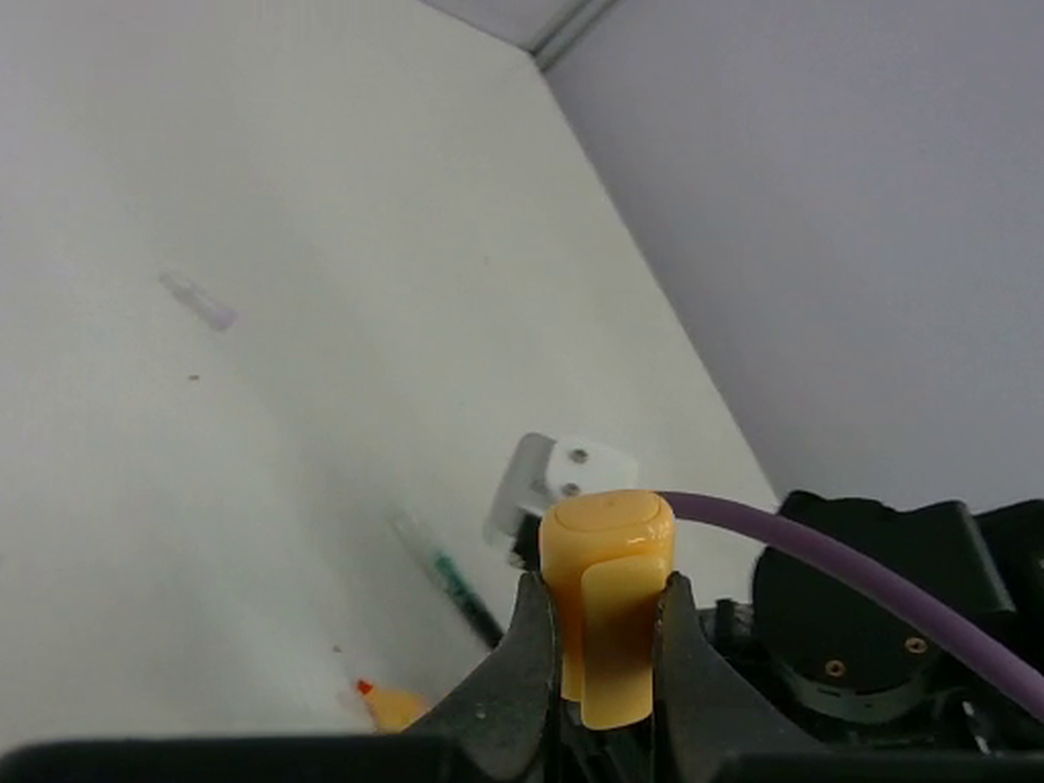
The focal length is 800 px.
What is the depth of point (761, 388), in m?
0.888
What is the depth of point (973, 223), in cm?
75.8
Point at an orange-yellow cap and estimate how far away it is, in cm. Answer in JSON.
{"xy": [604, 541], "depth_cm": 13.2}
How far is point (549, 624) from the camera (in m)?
0.119
